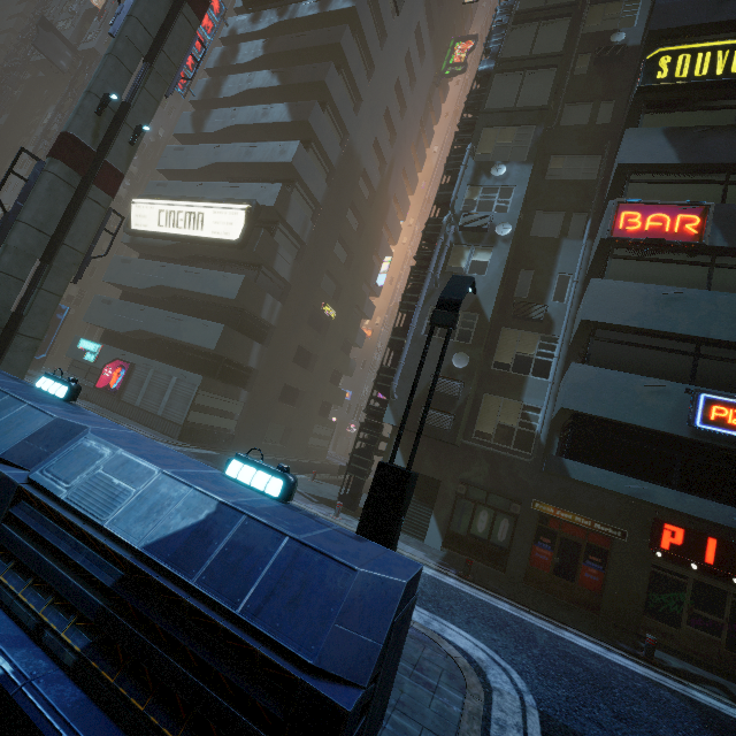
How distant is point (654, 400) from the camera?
35.0 ft

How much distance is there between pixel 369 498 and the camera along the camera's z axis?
586 cm

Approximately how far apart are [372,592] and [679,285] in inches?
527

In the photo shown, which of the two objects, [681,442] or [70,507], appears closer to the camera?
[70,507]

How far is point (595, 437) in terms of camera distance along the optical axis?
11242 millimetres

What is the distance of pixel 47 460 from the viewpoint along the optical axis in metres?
5.73

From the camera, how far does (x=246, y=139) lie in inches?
1016

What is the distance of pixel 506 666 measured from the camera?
7.17 metres

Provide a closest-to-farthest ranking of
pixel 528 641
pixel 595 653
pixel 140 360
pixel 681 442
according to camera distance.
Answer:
pixel 528 641 → pixel 595 653 → pixel 681 442 → pixel 140 360

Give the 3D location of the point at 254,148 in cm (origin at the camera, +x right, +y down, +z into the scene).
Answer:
(-717, -1387, 2330)

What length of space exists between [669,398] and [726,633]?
760 cm

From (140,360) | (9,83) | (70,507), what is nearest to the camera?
(70,507)

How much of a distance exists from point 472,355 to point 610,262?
5.49 meters

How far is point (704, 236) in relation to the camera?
1138 centimetres

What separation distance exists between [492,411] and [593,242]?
8325mm

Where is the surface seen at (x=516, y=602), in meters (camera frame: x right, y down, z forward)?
(4.51, 7.08, 11.14)

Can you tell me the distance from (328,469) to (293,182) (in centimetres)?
1980

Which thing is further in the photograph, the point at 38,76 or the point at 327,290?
the point at 38,76

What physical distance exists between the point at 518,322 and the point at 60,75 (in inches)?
2222

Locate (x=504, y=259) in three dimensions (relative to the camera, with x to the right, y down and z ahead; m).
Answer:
(5.57, -4.44, 15.04)

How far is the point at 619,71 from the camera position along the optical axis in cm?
1723

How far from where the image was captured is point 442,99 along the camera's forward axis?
4072 centimetres

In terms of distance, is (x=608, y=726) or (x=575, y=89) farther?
(x=575, y=89)
